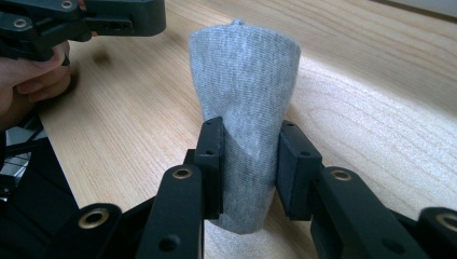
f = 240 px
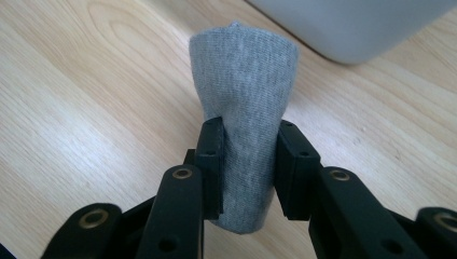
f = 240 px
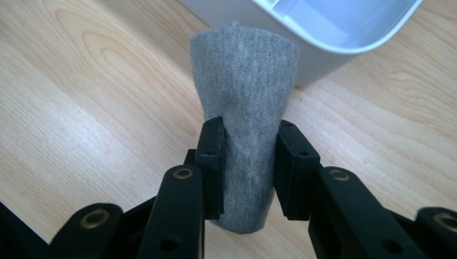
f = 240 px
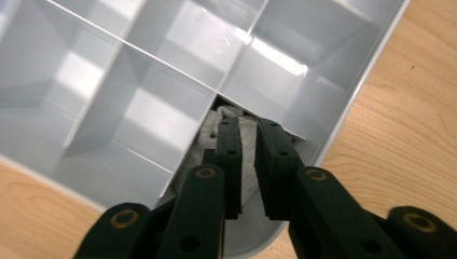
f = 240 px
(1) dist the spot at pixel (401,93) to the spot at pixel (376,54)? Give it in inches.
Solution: 4.2 inches
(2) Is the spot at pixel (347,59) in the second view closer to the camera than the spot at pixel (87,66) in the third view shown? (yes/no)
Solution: Yes
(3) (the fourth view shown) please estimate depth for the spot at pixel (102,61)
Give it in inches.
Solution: 7.3 inches
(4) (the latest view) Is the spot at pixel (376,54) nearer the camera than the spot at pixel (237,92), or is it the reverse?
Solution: The spot at pixel (376,54)
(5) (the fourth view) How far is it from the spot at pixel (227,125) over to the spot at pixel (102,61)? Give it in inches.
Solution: 5.6 inches
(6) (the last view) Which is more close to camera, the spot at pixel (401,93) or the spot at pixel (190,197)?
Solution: The spot at pixel (190,197)
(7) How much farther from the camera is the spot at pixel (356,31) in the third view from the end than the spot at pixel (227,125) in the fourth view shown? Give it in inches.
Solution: 0.9 inches
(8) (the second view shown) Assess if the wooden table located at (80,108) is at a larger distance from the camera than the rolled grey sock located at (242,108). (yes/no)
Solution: Yes
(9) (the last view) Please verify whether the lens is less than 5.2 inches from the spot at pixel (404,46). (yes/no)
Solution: No
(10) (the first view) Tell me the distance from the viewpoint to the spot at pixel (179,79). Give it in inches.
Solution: 6.4 inches
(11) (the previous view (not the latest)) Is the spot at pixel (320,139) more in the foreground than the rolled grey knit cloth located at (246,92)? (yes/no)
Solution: No
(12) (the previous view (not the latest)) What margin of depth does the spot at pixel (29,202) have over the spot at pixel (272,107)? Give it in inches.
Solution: 3.7 inches
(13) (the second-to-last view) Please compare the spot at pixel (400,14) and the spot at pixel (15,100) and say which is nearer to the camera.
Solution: The spot at pixel (400,14)
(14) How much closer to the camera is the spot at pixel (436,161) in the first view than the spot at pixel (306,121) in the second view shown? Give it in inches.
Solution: 2.4 inches
